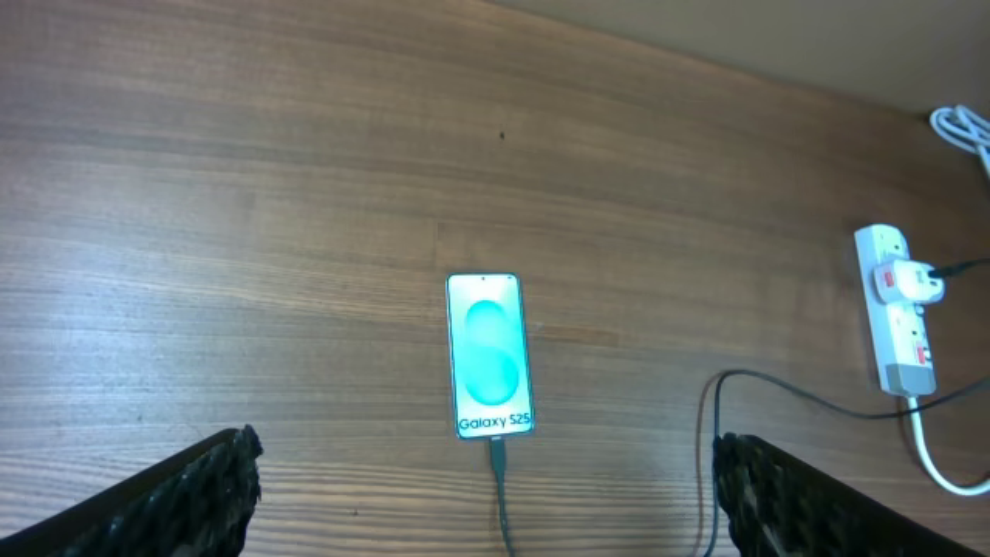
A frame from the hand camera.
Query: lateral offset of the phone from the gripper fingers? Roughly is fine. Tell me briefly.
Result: Maybe 9 millimeters left.
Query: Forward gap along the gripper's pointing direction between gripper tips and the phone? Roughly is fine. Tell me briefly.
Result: 322 millimeters more.
